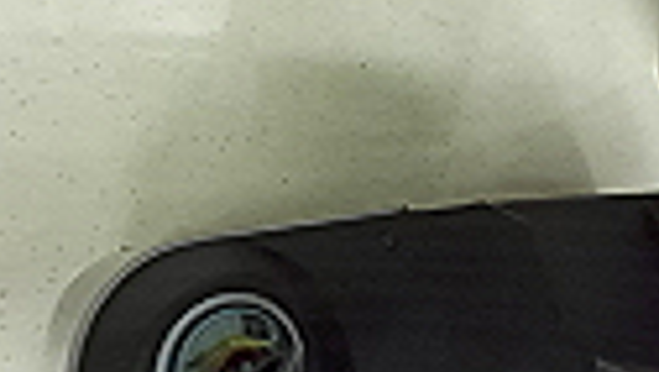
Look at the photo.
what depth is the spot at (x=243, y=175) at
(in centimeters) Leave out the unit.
51.9
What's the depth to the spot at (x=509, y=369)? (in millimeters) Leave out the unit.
224
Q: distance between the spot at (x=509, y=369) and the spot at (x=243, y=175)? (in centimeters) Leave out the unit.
35.9
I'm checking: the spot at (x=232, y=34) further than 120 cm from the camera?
no
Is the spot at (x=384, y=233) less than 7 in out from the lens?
no
